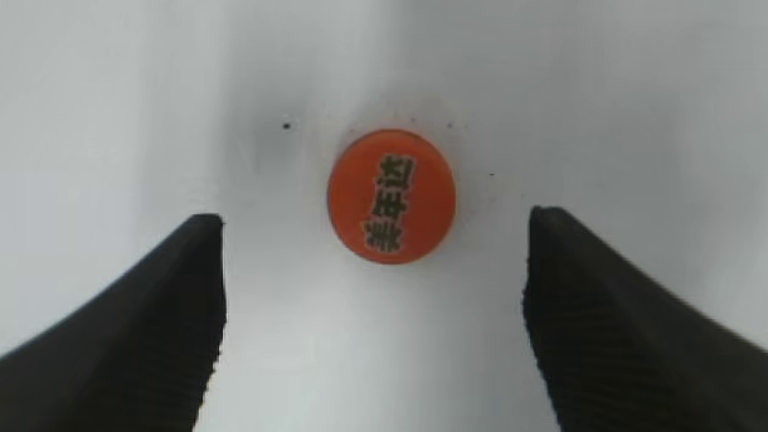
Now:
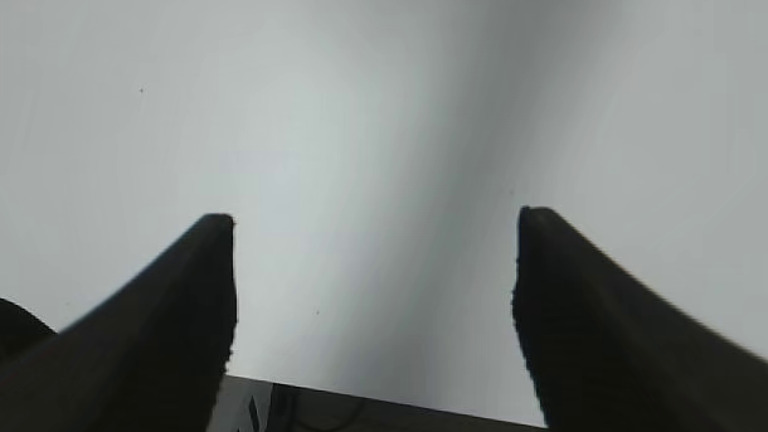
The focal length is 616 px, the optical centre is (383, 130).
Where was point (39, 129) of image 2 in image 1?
out of view
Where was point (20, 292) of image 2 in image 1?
out of view
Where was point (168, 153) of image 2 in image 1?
out of view
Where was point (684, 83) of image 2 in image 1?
out of view
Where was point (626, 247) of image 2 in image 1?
out of view
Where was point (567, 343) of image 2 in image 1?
on the gripper
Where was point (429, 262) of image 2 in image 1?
out of view
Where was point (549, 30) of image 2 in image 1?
hidden
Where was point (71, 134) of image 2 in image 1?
out of view
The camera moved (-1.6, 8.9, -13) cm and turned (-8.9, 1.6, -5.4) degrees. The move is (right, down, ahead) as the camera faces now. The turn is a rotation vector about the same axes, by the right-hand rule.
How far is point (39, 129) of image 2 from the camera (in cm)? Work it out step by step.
Match in image 1: out of view, so can't triangulate
Depth ~ 31.0 cm
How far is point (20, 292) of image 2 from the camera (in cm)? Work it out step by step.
Match in image 1: out of view, so can't triangulate
Depth ~ 33.3 cm
